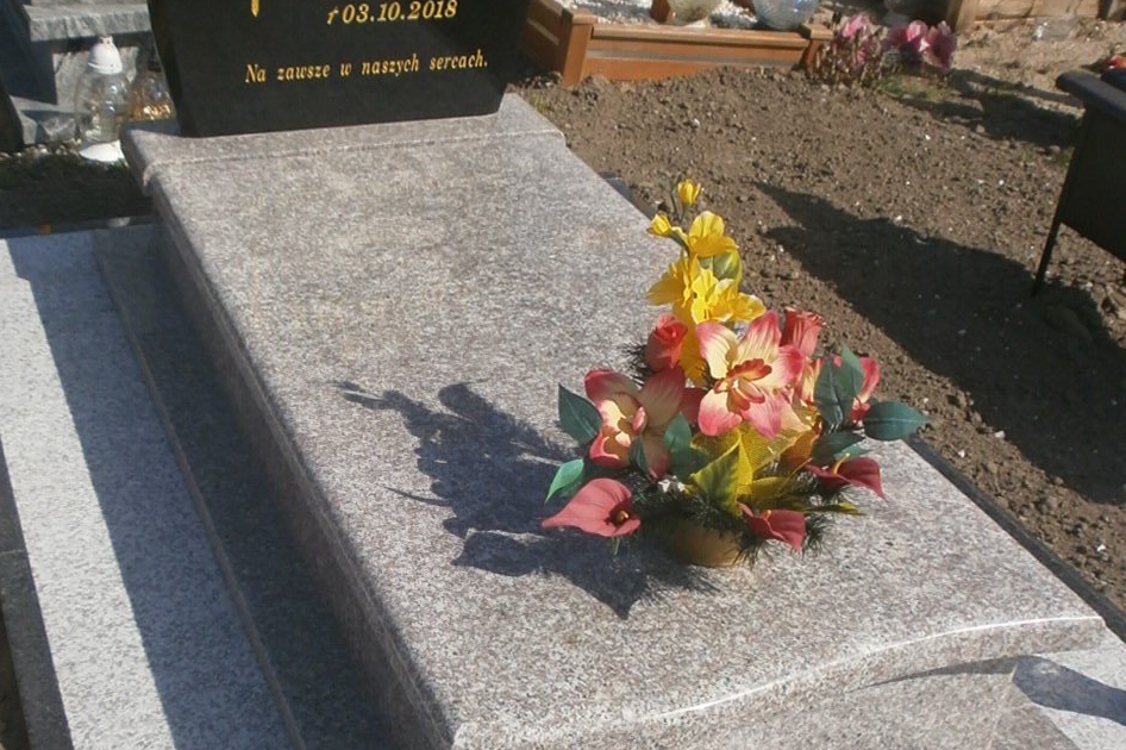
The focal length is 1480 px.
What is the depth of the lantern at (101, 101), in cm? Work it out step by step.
Opposite edges: (101, 38), (101, 164)
Actual span ≈ 30.0 cm
Span in the image = 164 - 38 = 126 px
Distance = focal length × actual span / span in the image = 1480 × 30.0 / 126 = 352.4 cm
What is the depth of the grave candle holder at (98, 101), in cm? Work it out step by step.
Opposite edges: (105, 37), (104, 165)
Actual span ≈ 30.3 cm
Span in the image = √((105 - 104)² + (165 - 37)²) = 128 px
Distance = focal length × actual span / span in the image = 1480 × 30.3 / 128 = 350.3 cm
